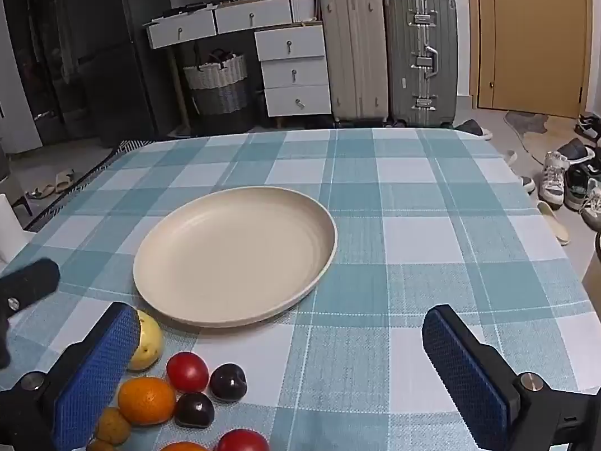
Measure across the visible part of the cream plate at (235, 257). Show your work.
True span ≈ 19.3 cm
Edges: (136, 285), (335, 228)
Apparent span = √((335 − 136)² + (285 − 228)²) = 207 px
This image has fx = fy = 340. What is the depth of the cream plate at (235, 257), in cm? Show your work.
Depth = focal length × true span / apparent span = 340 × 19.3 / 207 = 31.7 cm
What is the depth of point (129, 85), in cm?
183.4
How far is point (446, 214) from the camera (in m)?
0.352
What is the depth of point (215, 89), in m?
1.753
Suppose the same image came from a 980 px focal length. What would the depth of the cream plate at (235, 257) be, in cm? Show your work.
Depth = focal length × true span / apparent span = 980 × 19.3 / 207 = 91.4 cm
